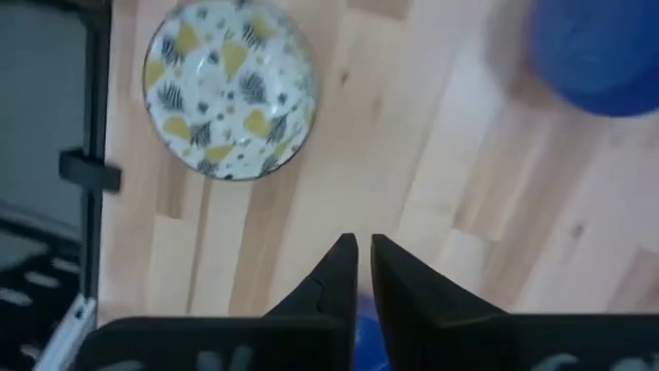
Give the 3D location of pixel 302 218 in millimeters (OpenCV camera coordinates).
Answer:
(-25, 28, 297)

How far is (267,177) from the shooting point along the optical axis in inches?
11.45

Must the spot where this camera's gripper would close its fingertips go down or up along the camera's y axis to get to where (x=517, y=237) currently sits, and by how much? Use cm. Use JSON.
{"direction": "down", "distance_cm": 2.4}

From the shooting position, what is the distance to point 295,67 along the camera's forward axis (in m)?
0.23

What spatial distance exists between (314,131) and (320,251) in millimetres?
108

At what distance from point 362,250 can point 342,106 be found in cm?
12.6

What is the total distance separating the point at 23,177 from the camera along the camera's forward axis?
0.32 meters

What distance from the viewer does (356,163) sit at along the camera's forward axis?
279mm

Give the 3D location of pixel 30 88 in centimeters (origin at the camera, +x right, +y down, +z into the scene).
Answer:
(-26.3, -8.7, 29.1)

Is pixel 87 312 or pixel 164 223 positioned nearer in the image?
pixel 164 223

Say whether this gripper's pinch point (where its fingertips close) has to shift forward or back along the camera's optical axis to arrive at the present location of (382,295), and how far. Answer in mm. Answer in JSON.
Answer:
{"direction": "back", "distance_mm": 20}

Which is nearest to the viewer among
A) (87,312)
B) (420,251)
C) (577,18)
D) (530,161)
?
(577,18)

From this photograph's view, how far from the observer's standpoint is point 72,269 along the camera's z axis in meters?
0.34

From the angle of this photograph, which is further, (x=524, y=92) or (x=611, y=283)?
(x=611, y=283)

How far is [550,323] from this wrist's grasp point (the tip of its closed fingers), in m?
0.07

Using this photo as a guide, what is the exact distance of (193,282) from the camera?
0.33m

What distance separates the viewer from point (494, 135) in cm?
26.1

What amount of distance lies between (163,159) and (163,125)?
0.07m

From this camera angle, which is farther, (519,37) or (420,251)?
(420,251)

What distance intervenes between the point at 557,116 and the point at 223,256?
0.999 ft

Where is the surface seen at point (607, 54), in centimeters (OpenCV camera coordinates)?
(18.5, -8.9, 22.2)

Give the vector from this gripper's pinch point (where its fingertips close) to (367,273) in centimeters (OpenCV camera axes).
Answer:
(2.3, 6.0, 19.5)

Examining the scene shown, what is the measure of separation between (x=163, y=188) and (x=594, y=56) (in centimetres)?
35.2

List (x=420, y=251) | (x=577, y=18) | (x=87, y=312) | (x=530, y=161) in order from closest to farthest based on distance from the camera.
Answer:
(x=577, y=18), (x=530, y=161), (x=420, y=251), (x=87, y=312)

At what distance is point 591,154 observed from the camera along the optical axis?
0.841 feet

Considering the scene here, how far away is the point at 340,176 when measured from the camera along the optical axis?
28.3cm

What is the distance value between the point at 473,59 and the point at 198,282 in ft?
1.03
